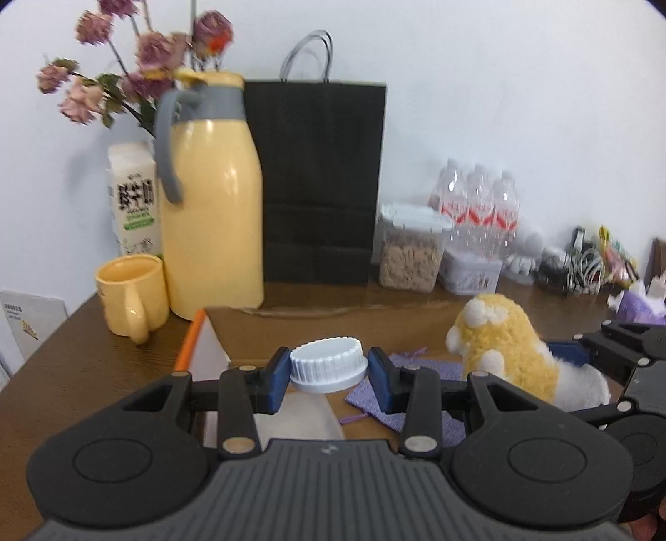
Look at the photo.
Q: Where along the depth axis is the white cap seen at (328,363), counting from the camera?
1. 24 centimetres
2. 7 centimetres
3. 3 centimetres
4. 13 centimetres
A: 4
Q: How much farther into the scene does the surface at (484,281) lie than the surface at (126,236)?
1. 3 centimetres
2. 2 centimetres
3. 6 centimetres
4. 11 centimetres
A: 4
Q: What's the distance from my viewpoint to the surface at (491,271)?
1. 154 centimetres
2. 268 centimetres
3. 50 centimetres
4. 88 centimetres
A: 3
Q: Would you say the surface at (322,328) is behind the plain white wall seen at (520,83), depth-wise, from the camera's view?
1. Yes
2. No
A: 2
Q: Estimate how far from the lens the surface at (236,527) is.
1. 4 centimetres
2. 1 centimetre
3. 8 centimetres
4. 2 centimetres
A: 1
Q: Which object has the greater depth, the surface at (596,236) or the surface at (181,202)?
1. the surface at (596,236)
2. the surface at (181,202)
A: 1
